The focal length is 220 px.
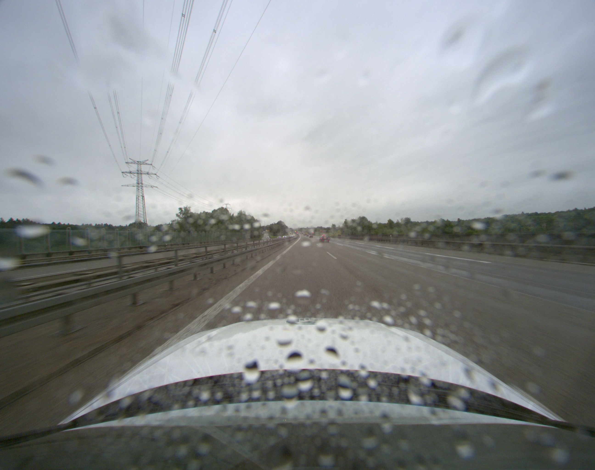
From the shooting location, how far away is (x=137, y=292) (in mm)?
4406

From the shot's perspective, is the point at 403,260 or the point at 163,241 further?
the point at 163,241

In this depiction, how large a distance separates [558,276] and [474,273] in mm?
2469

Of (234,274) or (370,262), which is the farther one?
(370,262)

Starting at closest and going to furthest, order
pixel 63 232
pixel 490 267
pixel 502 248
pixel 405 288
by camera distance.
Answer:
pixel 405 288, pixel 490 267, pixel 502 248, pixel 63 232

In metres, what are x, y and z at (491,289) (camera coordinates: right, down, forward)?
(5.16, 1.50, 6.06)

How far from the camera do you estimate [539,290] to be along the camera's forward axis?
5.90 meters

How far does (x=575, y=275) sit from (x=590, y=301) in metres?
4.56

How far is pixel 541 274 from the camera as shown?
822 centimetres

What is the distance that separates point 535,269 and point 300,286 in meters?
9.93

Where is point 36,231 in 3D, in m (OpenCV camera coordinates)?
(-25.15, -0.22, 21.08)

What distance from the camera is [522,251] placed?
1590cm

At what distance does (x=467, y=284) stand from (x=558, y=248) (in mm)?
11210

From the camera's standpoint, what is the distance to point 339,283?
713 cm

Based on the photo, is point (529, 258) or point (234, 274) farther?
point (529, 258)

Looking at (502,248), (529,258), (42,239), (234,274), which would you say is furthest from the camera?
(42,239)

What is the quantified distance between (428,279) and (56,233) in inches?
1299

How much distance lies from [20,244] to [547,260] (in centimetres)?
3944

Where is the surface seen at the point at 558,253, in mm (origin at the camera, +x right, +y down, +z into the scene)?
(15717, 1224, 13618)

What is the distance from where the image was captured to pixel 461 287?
635 centimetres

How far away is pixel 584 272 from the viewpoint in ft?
27.9

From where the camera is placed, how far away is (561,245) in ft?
44.0

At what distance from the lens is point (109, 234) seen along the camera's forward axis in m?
28.6
